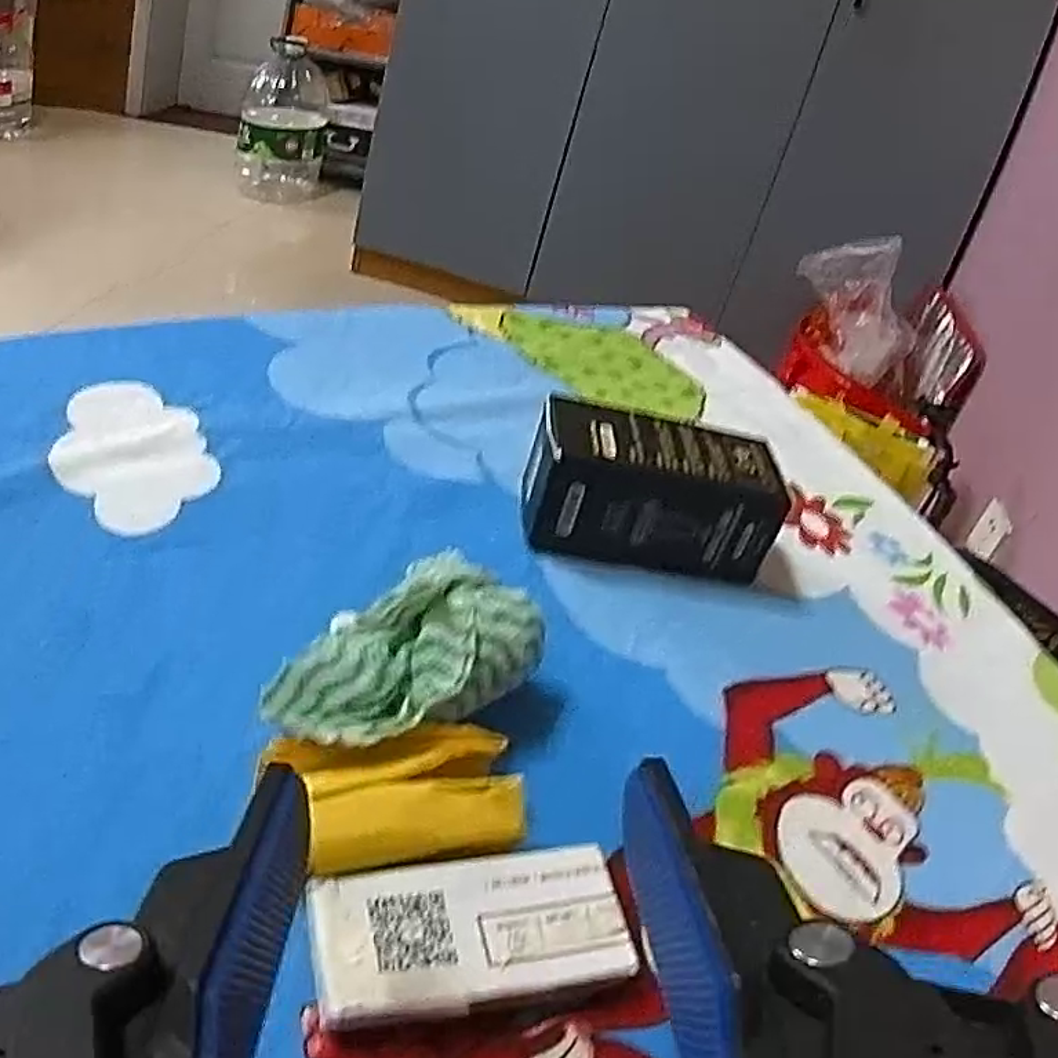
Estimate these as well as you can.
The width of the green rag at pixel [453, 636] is 3.1 cm.
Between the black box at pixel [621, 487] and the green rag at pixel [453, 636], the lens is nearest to the green rag.
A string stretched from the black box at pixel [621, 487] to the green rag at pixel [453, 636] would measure 9.4 cm.
